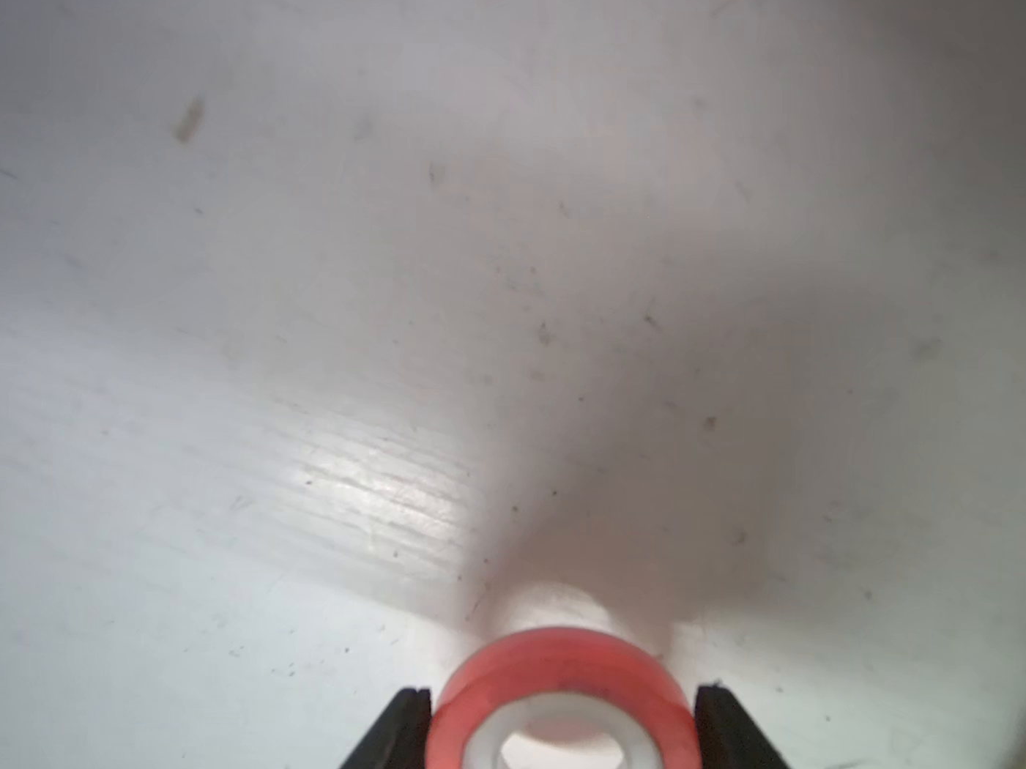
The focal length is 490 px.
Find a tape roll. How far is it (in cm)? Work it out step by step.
Position in the image: (544, 671)
Edges: (427, 751), (698, 751)
Apparent size = 698 - 427 = 271 px
Real size ~ 4.7 cm
Distance from the camera = focal length * real size / apparent size = 490 * 4.7 / 271 = 8.5 cm
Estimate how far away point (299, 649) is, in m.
0.112
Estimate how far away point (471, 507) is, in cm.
10.2
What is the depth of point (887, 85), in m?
0.079
